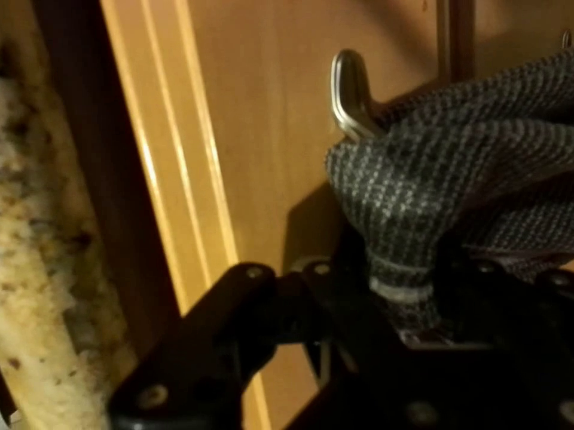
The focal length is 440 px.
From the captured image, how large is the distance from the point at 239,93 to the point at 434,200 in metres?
0.064

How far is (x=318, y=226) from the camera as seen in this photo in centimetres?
15.4

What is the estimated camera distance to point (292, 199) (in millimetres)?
146

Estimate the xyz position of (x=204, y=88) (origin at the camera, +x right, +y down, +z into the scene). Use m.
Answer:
(-0.022, -0.034, 0.121)

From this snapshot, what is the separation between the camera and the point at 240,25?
0.408ft

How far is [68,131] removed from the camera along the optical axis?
4.95 inches

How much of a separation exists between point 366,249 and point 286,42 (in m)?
0.069

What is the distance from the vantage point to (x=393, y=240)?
5.07 inches

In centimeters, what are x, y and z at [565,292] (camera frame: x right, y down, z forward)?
(7.3, 2.0, 11.1)

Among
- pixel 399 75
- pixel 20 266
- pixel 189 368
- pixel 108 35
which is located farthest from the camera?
pixel 399 75

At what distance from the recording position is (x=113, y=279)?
5.51 inches

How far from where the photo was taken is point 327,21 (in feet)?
0.470

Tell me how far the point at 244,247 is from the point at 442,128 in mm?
69

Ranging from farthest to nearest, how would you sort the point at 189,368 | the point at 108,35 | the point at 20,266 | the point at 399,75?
the point at 399,75
the point at 108,35
the point at 20,266
the point at 189,368

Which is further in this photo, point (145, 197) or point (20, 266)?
point (145, 197)

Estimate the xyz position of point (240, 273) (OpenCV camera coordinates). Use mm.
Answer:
(-13, 16, 123)

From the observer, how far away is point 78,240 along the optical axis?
0.125 metres

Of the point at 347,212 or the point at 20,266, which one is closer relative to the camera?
the point at 20,266

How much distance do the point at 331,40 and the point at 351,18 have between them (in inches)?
0.51

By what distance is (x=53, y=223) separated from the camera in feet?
0.389

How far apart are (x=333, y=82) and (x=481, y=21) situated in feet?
0.378

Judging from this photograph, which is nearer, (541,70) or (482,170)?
(482,170)

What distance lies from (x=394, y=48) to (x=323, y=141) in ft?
0.171
